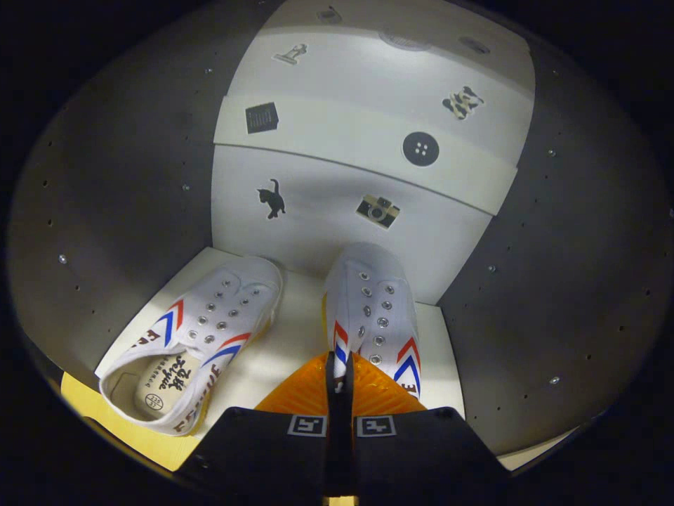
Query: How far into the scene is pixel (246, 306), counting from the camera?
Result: 189 mm
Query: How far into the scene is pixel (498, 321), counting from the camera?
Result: 166 mm
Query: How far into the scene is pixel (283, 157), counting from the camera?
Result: 224 mm
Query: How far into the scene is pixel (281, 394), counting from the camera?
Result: 87 mm
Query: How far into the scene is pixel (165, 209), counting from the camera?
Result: 183 mm
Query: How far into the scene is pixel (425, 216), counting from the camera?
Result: 236 mm
